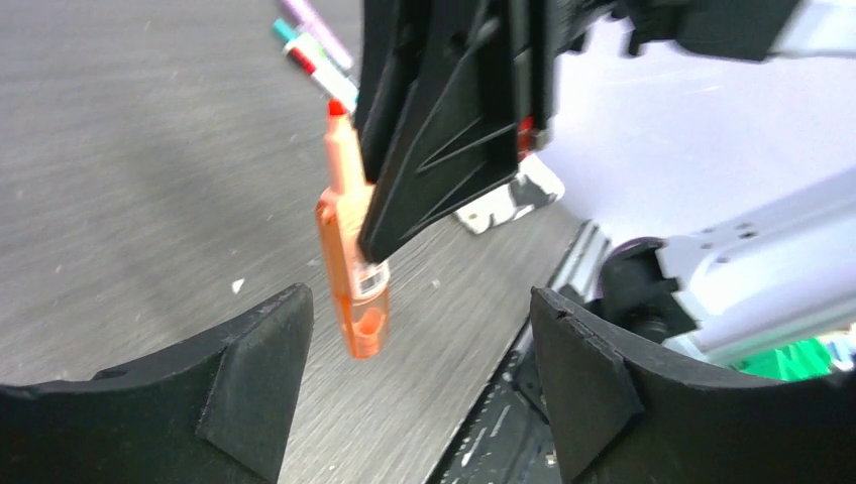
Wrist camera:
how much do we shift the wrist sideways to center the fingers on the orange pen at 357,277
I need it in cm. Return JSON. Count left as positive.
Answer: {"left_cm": 2.4}
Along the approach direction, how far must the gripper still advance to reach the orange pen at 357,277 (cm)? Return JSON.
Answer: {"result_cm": 1.4}
